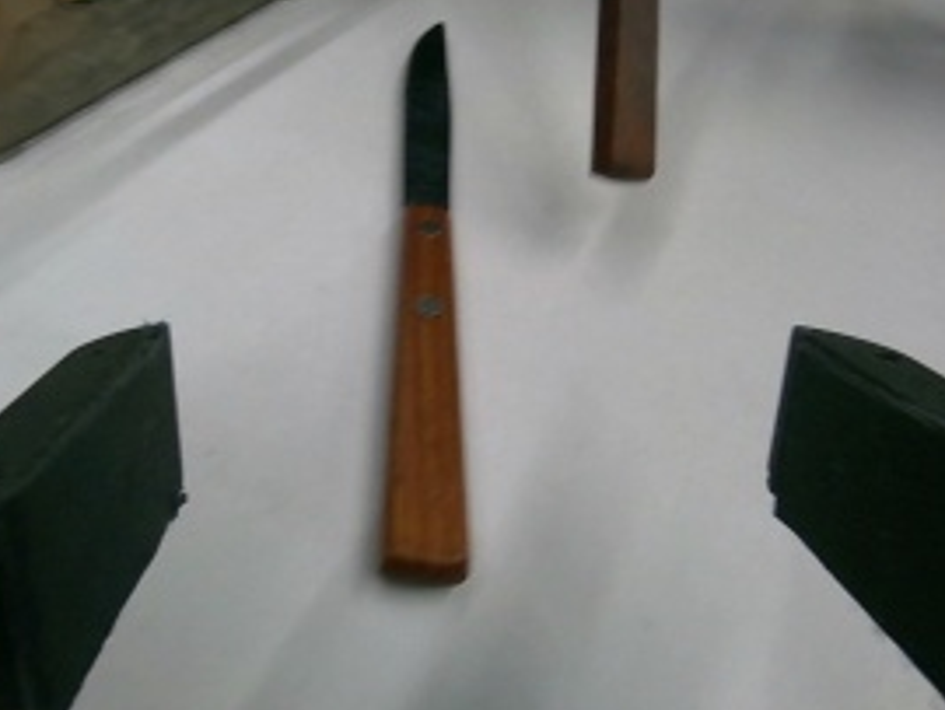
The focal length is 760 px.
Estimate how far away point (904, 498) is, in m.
0.070
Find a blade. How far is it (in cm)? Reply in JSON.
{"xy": [428, 89], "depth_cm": 24.4}
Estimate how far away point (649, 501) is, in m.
0.157
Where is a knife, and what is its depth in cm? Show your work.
Location: (624, 159)
Endpoints: (598, 39), (654, 40)
Apparent size = √((654 - 598)² + (40 - 39)²) = 56 px
Real size ≈ 1.4 cm
Depth = focal length · real size / apparent size = 760 · 1.4 / 56 = 19.0 cm
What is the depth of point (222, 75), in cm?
24.4
